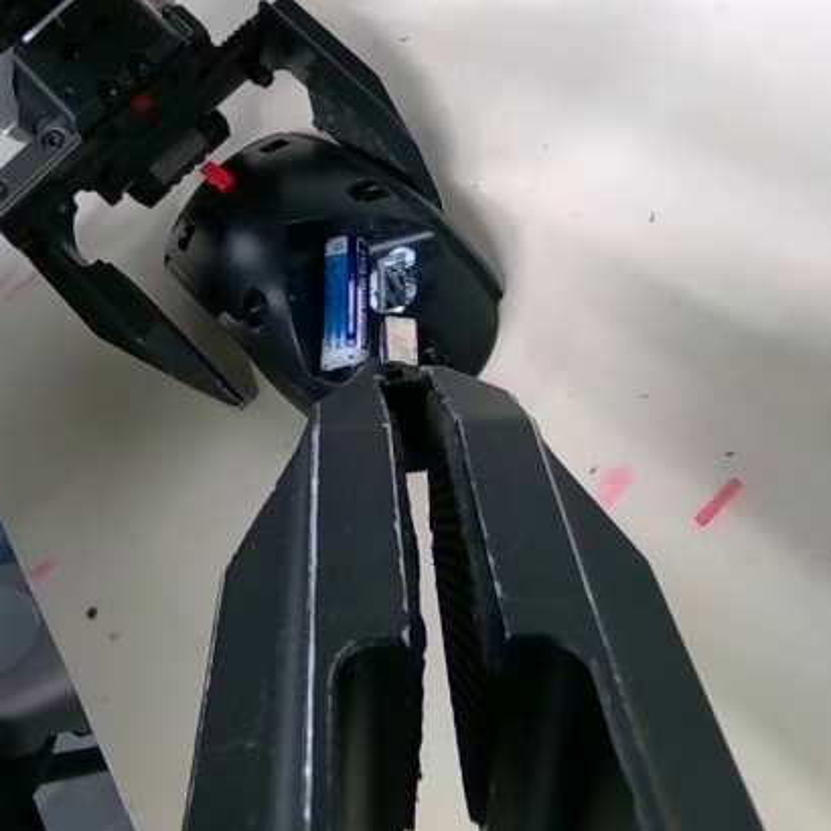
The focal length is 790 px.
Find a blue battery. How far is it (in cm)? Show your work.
Pixel: (345, 349)
Endpoints: (345, 236), (345, 367)
Span in pixels = 367 - 236 = 131 px
Physical span ≈ 3.3 cm
Distance = focal length * physical span / span in pixels = 790 * 3.3 / 131 = 19.9 cm
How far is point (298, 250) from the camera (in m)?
0.195
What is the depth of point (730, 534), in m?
0.146
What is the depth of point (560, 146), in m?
0.206
